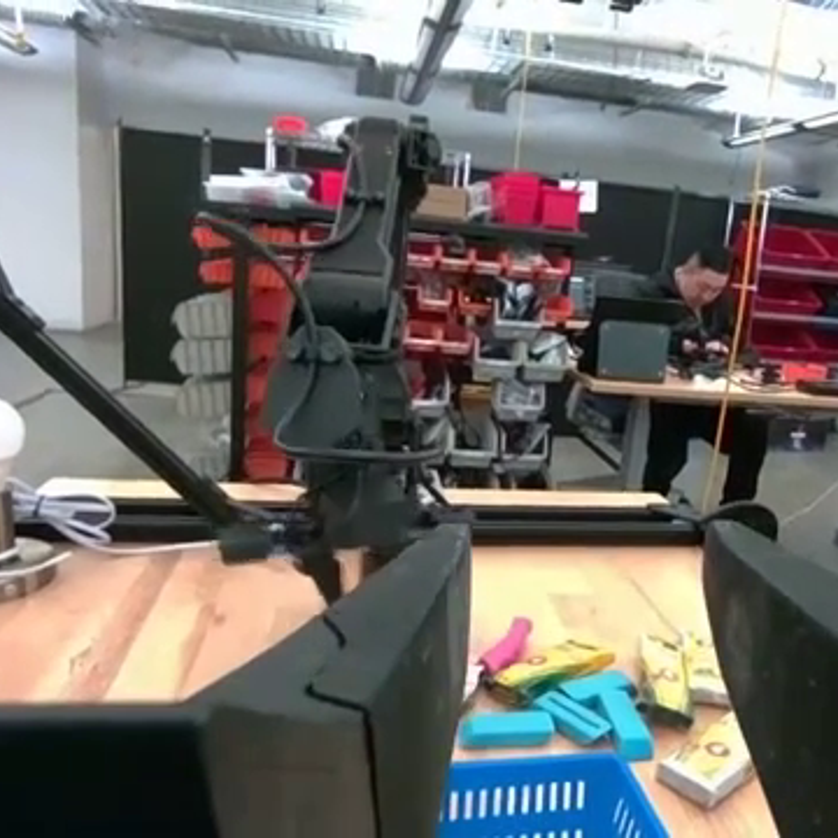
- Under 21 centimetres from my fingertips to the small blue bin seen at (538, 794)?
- no
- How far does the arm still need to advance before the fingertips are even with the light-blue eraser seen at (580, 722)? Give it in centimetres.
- It's 29.0 centimetres.
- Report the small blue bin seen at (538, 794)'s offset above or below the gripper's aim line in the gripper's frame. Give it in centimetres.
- It's 24.6 centimetres down in the gripper's frame.
